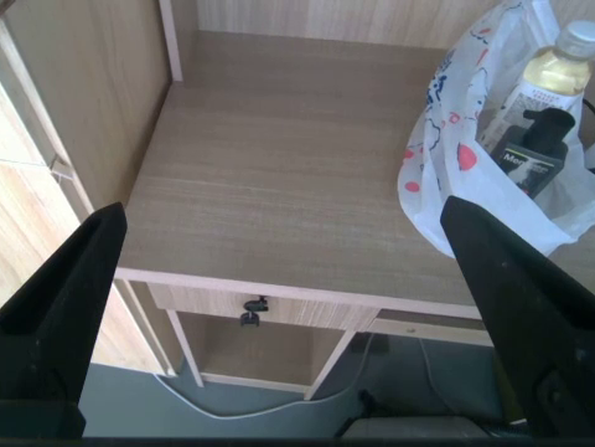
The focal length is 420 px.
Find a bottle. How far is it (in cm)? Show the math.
Position in the image: (557, 75)
Endpoints: (524, 74), (570, 105)
Apparent span = √((570 - 524)² + (105 - 74)²) = 55 px
Physical span ≈ 5.6 cm
Depth = focal length · physical span / apparent span = 420 · 5.6 / 55 = 42.8 cm
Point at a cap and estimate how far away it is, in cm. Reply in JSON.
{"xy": [581, 39], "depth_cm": 39.4}
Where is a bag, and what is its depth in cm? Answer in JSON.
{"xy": [449, 167], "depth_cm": 42.3}
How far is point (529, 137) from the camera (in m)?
0.404
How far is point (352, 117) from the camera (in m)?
0.575
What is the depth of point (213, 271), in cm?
43.5
